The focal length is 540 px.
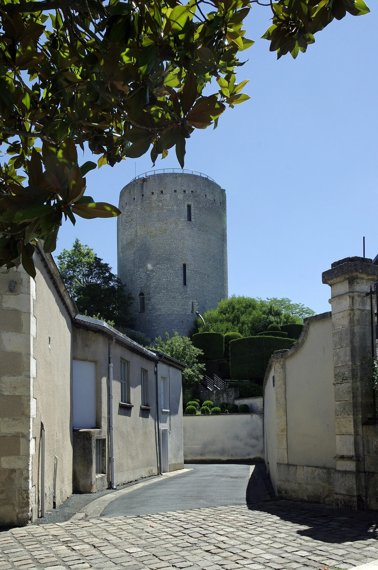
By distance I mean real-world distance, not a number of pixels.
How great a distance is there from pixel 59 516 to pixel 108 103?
578 centimetres

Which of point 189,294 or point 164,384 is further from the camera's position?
point 189,294

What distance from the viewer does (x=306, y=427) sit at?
8.66 m

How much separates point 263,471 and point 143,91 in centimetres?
1608

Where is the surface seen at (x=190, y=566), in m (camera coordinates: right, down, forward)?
(0.02, 2.39, 4.61)

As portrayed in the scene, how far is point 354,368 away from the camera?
7.48 meters

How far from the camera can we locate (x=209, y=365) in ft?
129

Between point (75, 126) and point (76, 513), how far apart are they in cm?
599

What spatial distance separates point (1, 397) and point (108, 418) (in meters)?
4.95

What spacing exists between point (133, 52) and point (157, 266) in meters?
44.3

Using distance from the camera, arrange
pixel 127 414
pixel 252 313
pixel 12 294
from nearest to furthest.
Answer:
pixel 12 294, pixel 127 414, pixel 252 313

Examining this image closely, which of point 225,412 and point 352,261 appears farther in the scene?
point 225,412

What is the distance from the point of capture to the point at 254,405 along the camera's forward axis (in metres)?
27.9

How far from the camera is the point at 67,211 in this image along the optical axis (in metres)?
2.55

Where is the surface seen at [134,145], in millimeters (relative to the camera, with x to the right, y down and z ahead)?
(-295, -759, 2945)

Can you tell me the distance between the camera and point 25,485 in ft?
21.3

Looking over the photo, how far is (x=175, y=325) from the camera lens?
153ft

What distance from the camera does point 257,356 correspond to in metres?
33.5

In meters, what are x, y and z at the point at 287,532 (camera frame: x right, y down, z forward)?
(1.07, 2.69, 5.90)

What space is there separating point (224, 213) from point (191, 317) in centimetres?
1079

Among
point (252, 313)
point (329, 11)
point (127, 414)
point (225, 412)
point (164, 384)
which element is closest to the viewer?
point (329, 11)

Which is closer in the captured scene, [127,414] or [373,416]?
[373,416]

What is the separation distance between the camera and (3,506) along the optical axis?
6.45m
